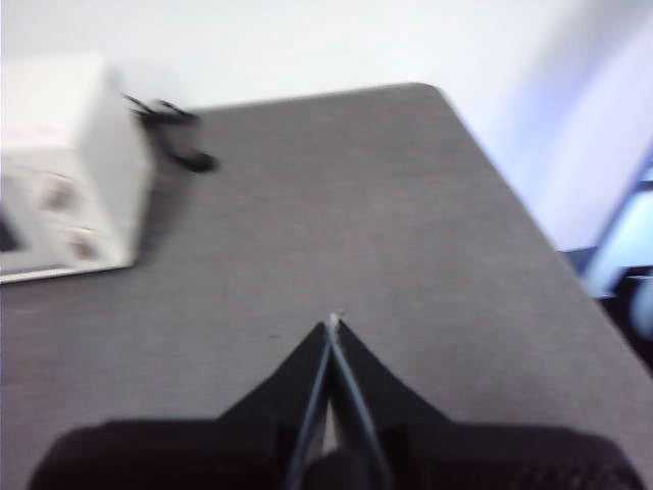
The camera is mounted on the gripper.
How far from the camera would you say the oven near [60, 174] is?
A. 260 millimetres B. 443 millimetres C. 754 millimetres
B. 443 millimetres

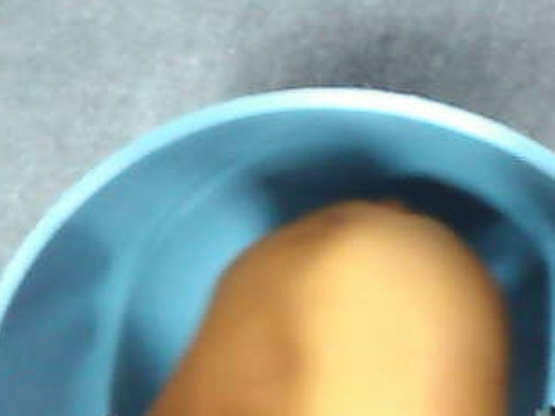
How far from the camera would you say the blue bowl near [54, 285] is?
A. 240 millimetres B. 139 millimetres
B. 139 millimetres

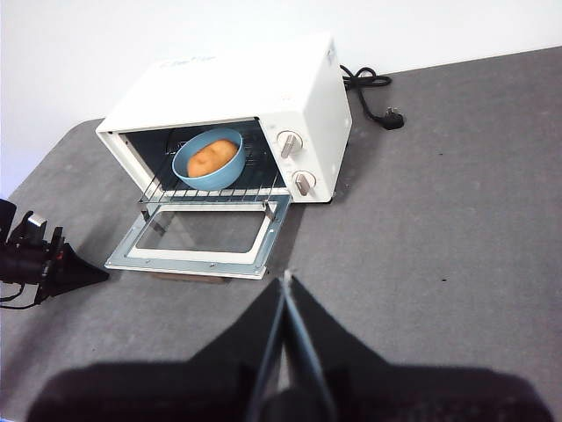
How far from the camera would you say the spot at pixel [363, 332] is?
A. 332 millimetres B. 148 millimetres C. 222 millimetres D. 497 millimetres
D. 497 millimetres

